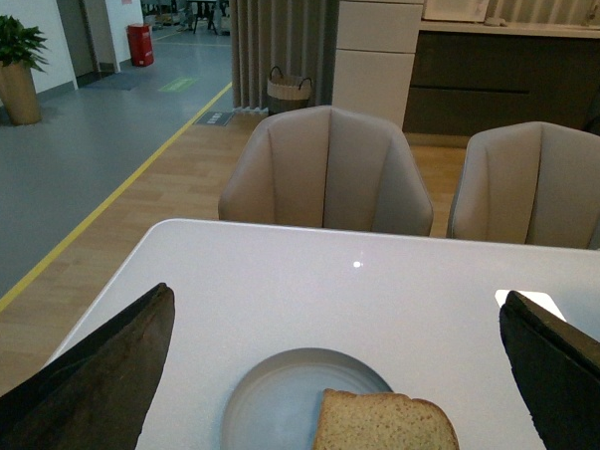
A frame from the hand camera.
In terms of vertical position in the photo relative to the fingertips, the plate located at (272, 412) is further down.
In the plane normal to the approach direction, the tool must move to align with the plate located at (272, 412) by 4 cm left and 35 cm down.
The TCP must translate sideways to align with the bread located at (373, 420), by 7 cm right.
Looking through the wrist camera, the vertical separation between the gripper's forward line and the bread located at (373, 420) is 31 cm down.
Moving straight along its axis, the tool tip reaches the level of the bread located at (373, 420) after 17 cm.
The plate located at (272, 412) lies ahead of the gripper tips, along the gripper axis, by 20 cm.
